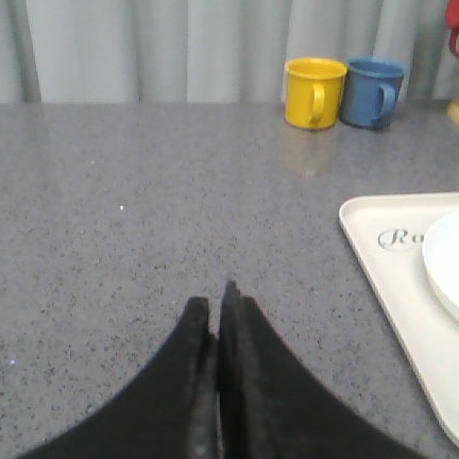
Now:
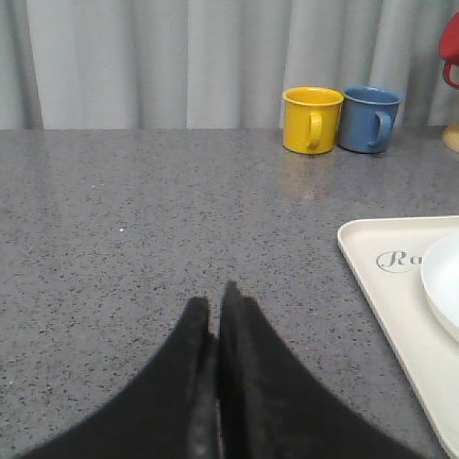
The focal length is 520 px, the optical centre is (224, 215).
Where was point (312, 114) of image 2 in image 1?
[315, 87]
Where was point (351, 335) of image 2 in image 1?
[351, 314]
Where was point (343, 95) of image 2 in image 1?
[347, 66]
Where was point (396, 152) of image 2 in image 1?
[400, 127]
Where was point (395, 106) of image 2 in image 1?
[400, 79]
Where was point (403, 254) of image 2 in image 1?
[405, 232]
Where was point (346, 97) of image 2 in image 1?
[350, 69]
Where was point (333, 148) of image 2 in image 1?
[335, 122]
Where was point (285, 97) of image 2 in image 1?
[287, 69]
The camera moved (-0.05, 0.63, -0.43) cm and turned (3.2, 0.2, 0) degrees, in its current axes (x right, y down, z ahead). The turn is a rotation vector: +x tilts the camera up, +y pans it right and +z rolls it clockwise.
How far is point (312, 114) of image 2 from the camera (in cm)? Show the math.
In image 1: (315, 87)
Lens distortion: small
Corrected for the turn = (315, 87) rotated by (-3.2, -0.2, 0) degrees = (312, 117)
Parallax in y = 117 − 114 = 3 px, too small to triangulate
Estimated depth ≈ 62.7 cm
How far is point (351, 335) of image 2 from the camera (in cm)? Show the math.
In image 1: (351, 314)
Lens distortion: small
Corrected for the turn = (351, 314) rotated by (-3.2, -0.2, 0) degrees = (351, 344)
Parallax in y = 344 − 335 = 9 px, too small to triangulate
Estimated depth ≈ 37.1 cm
